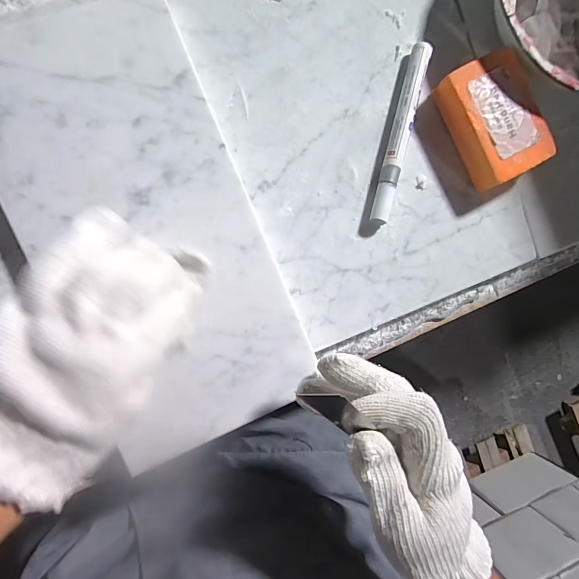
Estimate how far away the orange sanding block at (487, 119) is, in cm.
31.0
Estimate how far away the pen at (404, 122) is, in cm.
30.6
